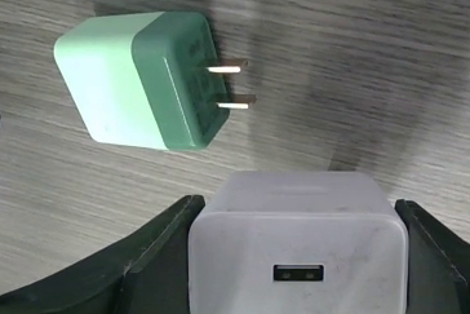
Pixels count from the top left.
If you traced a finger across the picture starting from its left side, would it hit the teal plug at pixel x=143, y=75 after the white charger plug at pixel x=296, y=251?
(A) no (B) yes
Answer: (A)
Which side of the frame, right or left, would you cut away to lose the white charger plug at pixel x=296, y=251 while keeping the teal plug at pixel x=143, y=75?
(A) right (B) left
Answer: (A)
